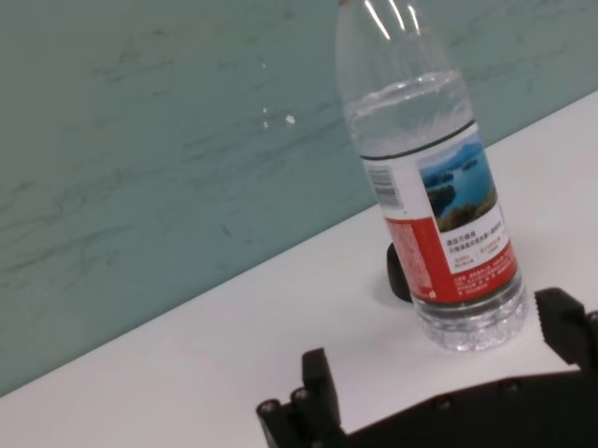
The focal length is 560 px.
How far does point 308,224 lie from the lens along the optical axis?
1.947ft

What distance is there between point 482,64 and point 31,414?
1.865 ft

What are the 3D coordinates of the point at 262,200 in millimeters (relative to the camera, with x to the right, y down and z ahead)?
(-44, -35, 569)

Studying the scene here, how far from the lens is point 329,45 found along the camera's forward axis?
22.29 inches

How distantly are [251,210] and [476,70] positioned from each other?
0.30 metres

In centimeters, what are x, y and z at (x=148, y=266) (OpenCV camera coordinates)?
(-15.0, 3.1, 53.7)

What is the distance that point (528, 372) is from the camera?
0.29 metres

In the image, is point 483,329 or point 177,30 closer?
point 483,329

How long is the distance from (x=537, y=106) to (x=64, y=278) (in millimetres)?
559

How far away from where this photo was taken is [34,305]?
0.51 meters

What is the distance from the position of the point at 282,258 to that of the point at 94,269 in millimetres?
178

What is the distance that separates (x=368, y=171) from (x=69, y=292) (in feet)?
1.11

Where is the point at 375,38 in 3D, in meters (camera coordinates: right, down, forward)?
(0.034, -0.095, 0.273)

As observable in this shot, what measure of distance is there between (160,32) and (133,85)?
0.05 m

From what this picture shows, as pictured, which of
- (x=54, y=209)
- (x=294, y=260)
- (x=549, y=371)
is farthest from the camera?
(x=294, y=260)

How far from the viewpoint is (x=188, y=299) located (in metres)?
0.56

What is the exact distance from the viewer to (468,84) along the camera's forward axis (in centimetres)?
63.7

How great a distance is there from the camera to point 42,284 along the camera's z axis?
0.51 m

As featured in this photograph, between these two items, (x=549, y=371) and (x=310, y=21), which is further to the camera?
(x=310, y=21)

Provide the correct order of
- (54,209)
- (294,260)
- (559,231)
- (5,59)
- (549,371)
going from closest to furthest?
1. (549,371)
2. (559,231)
3. (5,59)
4. (54,209)
5. (294,260)

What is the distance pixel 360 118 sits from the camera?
0.938 ft

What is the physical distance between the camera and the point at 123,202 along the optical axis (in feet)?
1.70

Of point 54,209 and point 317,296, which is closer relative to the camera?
point 317,296
